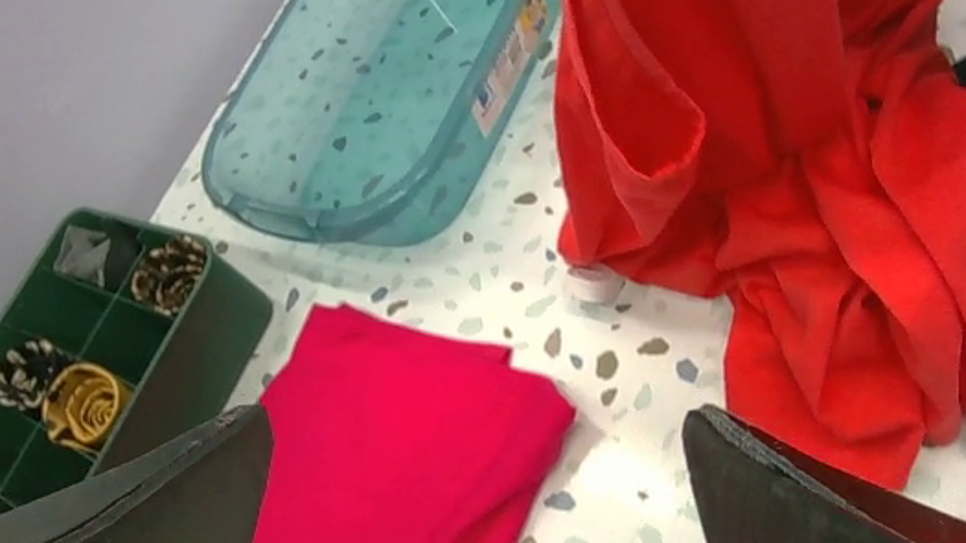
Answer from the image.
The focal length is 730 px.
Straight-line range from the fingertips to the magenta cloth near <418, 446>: 330 mm.
